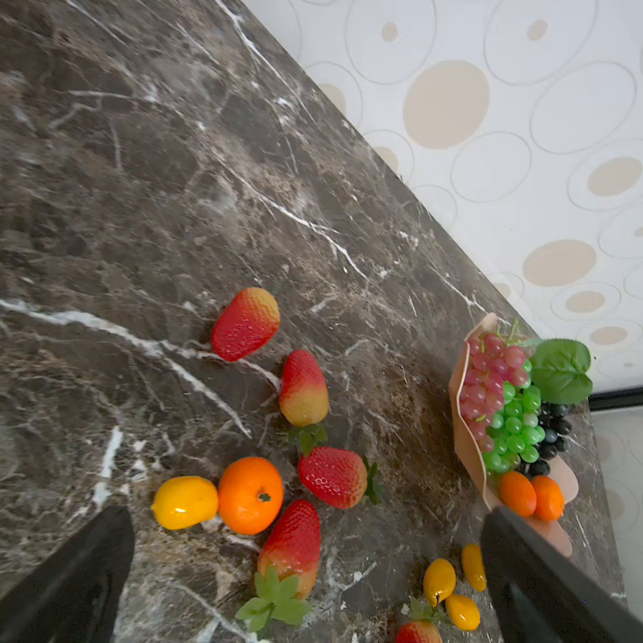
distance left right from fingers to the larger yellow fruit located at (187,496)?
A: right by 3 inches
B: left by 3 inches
B
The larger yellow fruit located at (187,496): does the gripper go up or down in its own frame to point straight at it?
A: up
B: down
B
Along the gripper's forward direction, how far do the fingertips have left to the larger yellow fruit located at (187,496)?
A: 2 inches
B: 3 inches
B
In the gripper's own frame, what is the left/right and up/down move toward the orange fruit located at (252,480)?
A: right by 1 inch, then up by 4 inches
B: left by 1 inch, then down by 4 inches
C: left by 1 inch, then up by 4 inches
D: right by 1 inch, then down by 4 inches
B
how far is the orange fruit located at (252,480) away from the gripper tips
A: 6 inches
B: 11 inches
A
